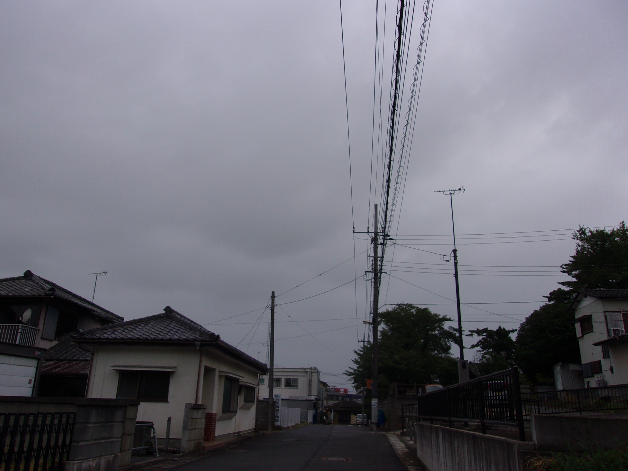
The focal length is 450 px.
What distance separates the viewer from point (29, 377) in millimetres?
16630

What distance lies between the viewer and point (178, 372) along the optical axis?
13.6m

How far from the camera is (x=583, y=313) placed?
1137 inches

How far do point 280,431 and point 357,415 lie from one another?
27.2 meters

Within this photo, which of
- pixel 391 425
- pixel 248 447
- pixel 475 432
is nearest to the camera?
pixel 475 432

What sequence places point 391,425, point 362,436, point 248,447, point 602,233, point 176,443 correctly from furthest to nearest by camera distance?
point 602,233, point 391,425, point 362,436, point 248,447, point 176,443

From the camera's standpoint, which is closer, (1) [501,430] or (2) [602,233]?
(1) [501,430]

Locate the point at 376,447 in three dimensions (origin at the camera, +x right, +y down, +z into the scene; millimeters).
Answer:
(2208, 7436, 15791)

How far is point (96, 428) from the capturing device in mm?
8149

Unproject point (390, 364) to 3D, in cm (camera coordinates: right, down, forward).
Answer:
(680, 1150, 4015)

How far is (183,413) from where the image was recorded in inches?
523

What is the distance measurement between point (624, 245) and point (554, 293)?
686cm

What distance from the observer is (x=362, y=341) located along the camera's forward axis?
4599cm

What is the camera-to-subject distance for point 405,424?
80.8 ft

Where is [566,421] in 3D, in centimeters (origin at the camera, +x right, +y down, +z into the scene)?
(257, 190, 458)

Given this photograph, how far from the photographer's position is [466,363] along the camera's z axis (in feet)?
50.6

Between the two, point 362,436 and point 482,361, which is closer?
point 362,436

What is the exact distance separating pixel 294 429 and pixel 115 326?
17967mm

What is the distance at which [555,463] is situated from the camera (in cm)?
410

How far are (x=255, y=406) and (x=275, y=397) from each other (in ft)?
36.0

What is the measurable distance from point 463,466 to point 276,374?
51359 mm

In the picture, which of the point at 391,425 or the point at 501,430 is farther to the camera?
the point at 391,425

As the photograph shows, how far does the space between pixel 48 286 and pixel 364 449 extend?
1683 cm
